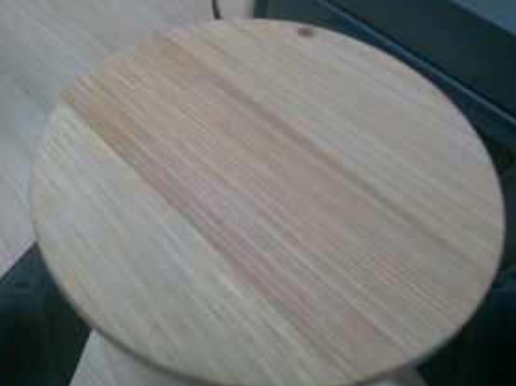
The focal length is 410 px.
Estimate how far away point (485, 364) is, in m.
0.07
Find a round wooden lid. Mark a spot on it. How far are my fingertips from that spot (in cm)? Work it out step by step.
Where the fingertips would meet: at (232, 233), depth ≈ 11.2 cm
Round wooden lid: at (269, 202), depth ≈ 6.3 cm
Ahead = object depth − fingertip depth = 6.3 − 11.2 = -4.9 cm
Right of the fingertips ≈ 0.2 cm
Down from the fingertips ≈ -0.8 cm
Distance = √(ahead² + right² + down²) = √((-4.9)² + 0.2² + (-0.8)²) = 5.0 cm
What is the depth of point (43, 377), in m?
0.07
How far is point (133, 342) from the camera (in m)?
0.05
